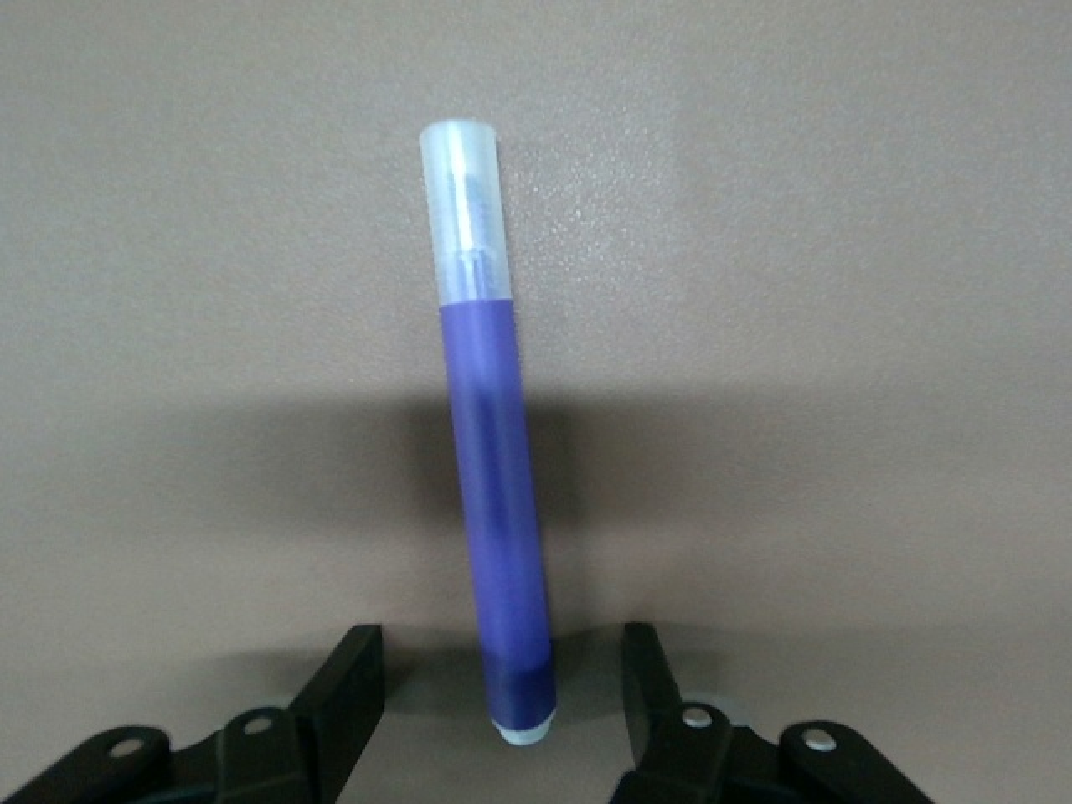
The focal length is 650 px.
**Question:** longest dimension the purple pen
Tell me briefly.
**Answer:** At its longest, the purple pen measures roughly 12.7 centimetres.

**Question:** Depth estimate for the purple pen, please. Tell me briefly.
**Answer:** The range from the camera to the purple pen is 12.9 centimetres.

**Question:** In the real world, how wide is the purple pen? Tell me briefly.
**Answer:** The real-world width of the purple pen is close to 1.4 centimetres.

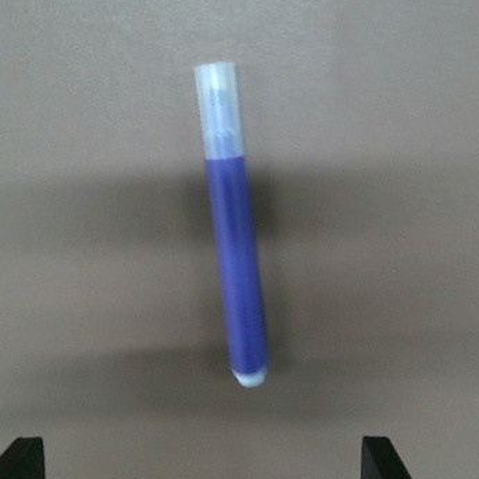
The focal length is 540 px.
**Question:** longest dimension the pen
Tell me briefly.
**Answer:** At its longest, the pen measures roughly 13.4 centimetres.

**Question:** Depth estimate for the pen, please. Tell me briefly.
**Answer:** The range from the camera to the pen is 21.6 centimetres.

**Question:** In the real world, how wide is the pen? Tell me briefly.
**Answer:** The real-world width of the pen is close to 1.5 centimetres.

